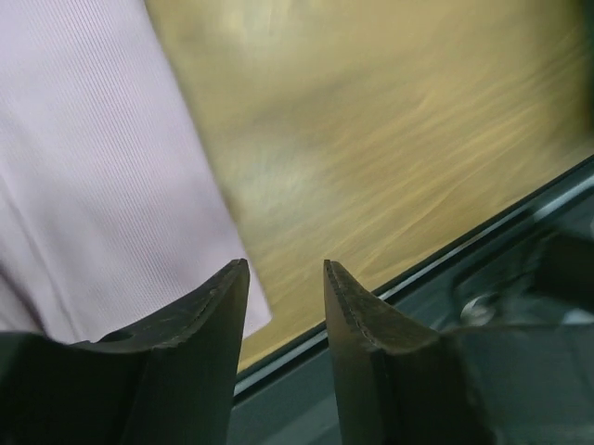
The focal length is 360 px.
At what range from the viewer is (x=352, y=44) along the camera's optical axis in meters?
0.211

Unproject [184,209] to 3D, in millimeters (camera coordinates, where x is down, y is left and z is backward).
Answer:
(-10, 62, -194)

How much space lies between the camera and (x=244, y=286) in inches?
5.48

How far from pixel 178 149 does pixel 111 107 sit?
35mm

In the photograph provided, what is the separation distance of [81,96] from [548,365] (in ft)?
0.622

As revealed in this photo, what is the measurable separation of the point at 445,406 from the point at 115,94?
18.3 centimetres

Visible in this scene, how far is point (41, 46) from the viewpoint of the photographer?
15.2cm

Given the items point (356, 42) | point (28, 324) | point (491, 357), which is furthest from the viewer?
point (356, 42)

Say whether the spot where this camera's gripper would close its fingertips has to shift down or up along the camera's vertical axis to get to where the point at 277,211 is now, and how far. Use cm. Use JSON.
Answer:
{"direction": "up", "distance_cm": 2.6}

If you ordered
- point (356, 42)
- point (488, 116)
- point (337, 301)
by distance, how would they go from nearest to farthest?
point (337, 301)
point (356, 42)
point (488, 116)

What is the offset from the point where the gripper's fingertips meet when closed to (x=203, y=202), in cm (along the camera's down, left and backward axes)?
(-3.0, 4.6, -4.8)

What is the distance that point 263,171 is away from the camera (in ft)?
0.682

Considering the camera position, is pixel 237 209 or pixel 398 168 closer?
pixel 237 209

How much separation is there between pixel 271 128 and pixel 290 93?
0.88 inches

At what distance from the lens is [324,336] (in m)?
0.255

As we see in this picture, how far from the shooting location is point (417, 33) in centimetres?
22.6

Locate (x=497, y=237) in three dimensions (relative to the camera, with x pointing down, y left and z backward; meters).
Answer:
(0.008, -0.165, -0.301)

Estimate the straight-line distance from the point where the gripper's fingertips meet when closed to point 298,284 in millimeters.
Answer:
88

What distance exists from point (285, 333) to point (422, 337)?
17.9 centimetres

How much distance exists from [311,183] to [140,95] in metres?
0.103

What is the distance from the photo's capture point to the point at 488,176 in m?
0.281

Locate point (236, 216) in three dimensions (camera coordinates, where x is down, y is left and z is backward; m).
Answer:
(-0.006, 0.036, -0.208)

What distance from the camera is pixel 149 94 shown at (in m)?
0.173

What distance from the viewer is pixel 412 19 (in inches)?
8.78

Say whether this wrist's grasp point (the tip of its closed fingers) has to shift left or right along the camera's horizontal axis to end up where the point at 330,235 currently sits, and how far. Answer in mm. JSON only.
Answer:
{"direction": "right", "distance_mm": 26}

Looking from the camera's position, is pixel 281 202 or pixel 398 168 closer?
pixel 281 202

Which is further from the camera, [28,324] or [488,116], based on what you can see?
[488,116]
